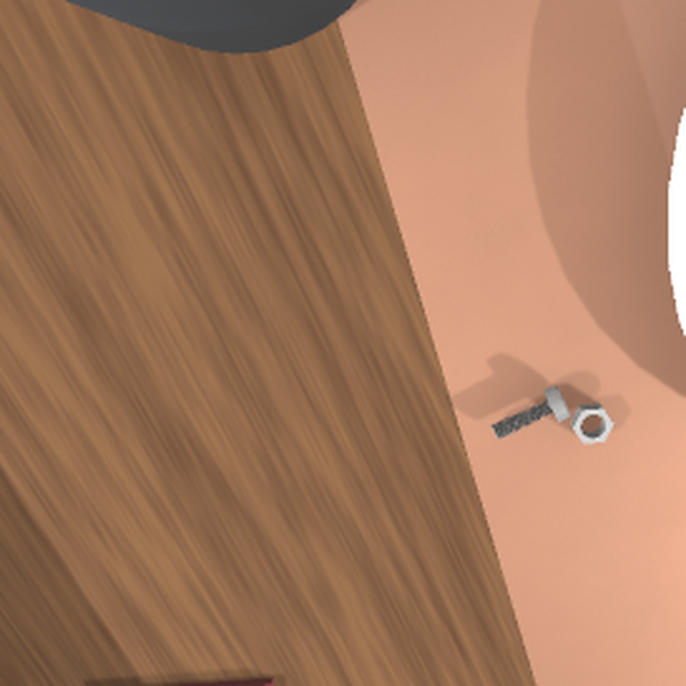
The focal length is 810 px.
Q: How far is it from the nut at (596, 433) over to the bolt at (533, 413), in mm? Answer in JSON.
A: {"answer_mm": 20}
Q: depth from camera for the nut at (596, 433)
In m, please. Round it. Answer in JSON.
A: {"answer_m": 0.22}
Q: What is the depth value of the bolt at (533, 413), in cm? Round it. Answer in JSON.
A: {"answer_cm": 21}
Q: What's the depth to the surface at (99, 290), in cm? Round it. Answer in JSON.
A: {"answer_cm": 23}
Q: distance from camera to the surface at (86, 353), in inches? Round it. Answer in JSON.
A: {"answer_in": 9}
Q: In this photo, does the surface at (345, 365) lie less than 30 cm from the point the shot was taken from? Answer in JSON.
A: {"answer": true}
